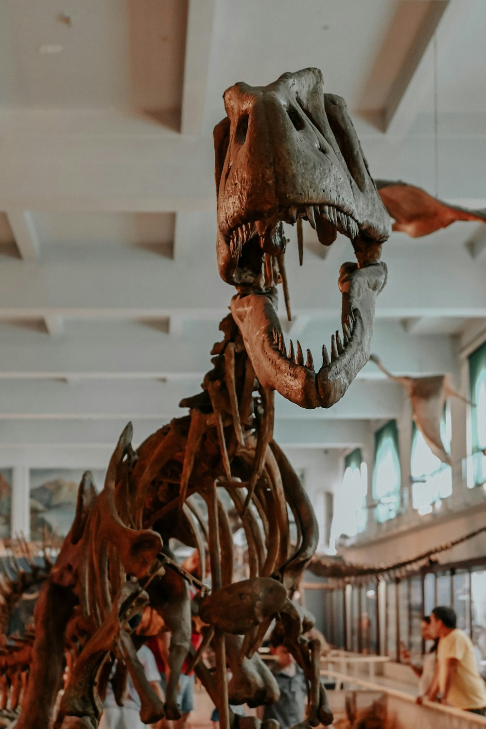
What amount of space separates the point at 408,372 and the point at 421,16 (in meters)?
9.90

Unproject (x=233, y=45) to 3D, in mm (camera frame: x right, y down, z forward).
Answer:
(-76, -2421, 7070)

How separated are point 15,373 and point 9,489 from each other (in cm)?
1247

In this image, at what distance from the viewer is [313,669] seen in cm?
328

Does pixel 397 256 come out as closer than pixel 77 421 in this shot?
Yes

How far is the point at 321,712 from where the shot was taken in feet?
10.8

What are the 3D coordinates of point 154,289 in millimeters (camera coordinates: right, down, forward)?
(-1089, -927, 11500)

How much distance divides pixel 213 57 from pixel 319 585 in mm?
17021

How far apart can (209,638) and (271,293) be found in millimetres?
1318

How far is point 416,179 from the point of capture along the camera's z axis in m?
8.15

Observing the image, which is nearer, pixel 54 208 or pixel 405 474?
pixel 54 208

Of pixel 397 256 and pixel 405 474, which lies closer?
pixel 397 256

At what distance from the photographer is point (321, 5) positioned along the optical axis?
6641 millimetres

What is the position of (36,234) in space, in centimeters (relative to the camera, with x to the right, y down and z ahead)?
(-243, -153, 1099)

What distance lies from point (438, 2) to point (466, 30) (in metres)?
0.81

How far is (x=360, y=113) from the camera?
8133mm

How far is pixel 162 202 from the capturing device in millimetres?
8391

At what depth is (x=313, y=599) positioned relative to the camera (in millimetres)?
29703

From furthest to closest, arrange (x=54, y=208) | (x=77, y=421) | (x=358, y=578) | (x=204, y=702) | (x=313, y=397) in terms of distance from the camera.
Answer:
(x=77, y=421) → (x=358, y=578) → (x=204, y=702) → (x=54, y=208) → (x=313, y=397)

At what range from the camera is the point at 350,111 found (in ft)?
26.3

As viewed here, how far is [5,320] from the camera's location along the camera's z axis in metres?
14.6

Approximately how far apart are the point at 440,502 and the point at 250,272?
49.9 feet

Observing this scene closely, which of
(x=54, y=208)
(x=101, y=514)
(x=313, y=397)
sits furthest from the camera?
(x=54, y=208)
